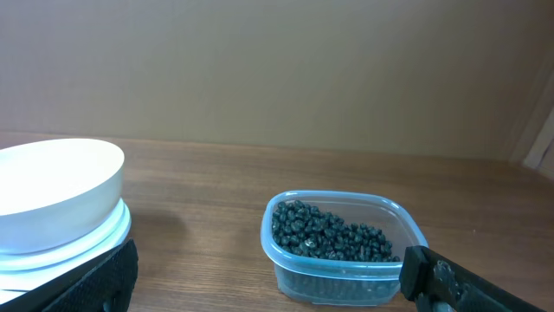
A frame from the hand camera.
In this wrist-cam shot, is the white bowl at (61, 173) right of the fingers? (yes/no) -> no
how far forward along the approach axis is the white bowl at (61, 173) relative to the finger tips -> Still 0.250m.
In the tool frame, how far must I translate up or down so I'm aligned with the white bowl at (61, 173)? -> It's 0.103m down.
